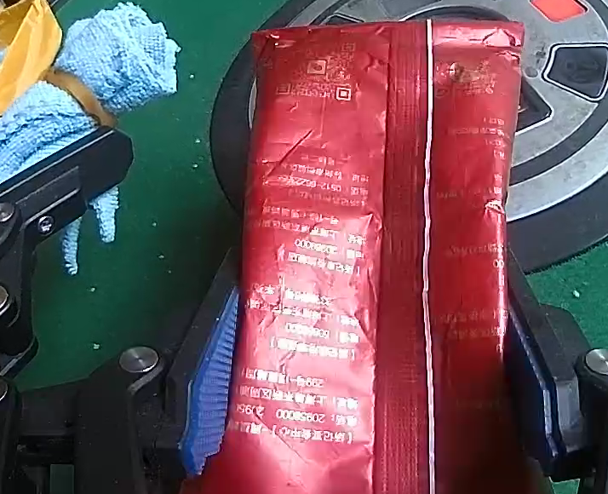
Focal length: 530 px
The depth at point (33, 103) is 132 mm.
The picture puts point (214, 299) at a depth of 102 mm.
Along the camera's viewing axis, point (410, 207) is 109 mm out.
From where the picture was taken, point (452, 480) is about 86 mm away.
For point (373, 361) versus point (513, 67), closer to the camera is point (373, 361).
The actual distance between point (369, 261) and point (214, 299) is close to 32 mm.
